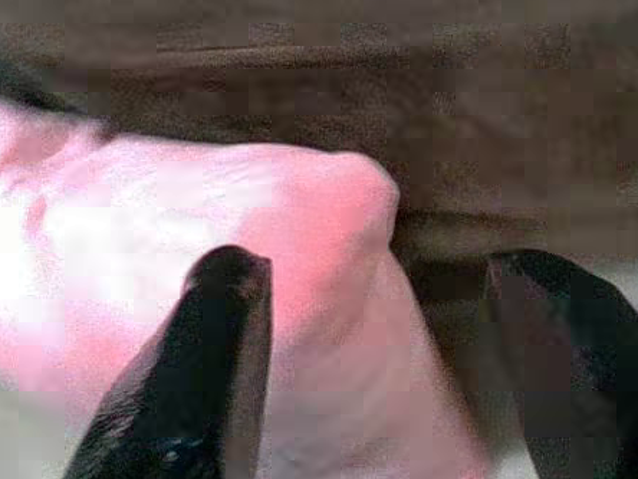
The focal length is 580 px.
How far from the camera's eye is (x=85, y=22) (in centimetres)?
19.7

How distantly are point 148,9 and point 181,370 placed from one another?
147 millimetres

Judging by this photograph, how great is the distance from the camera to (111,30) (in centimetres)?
19.3

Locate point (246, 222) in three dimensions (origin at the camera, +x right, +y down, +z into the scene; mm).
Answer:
(-20, -5, 158)

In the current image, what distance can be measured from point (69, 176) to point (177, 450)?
6.52 inches

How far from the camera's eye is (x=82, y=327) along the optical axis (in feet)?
0.55

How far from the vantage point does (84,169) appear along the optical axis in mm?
205

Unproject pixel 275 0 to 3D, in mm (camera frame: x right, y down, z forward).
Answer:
(-12, -66, 158)

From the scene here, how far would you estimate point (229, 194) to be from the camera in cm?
16.8

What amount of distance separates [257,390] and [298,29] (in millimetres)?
112

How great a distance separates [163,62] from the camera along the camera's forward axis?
0.19 metres

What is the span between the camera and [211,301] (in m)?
0.08

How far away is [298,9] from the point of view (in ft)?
0.51

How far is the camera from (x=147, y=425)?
61mm

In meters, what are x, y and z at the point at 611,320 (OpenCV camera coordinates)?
(0.037, 0.010, 0.071)
